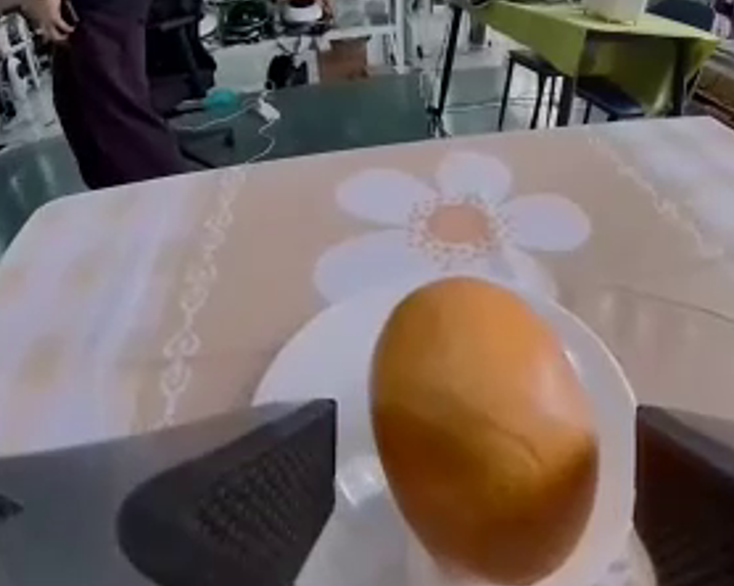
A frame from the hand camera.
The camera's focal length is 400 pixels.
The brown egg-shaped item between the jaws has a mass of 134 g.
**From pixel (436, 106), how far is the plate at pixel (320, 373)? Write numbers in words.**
Ninety inches

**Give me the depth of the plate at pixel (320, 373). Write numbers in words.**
Seven inches

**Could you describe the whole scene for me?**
A gripper's two dark jaws are on either side of a shiny, brown, egg-shaped item above a white plate, on a table with a flower-patterned covering. Behind it is a cluttered room with a dark green floor, a table with a green cover, and a person in dark clothing partly in view at the left.

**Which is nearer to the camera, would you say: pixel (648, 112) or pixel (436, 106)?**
Pixel (648, 112)

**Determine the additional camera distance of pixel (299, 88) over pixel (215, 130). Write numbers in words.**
Nineteen inches

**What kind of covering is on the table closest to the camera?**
A beige and white floral tablecloth

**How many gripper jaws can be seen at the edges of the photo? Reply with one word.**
Two

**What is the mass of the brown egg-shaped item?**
134 g

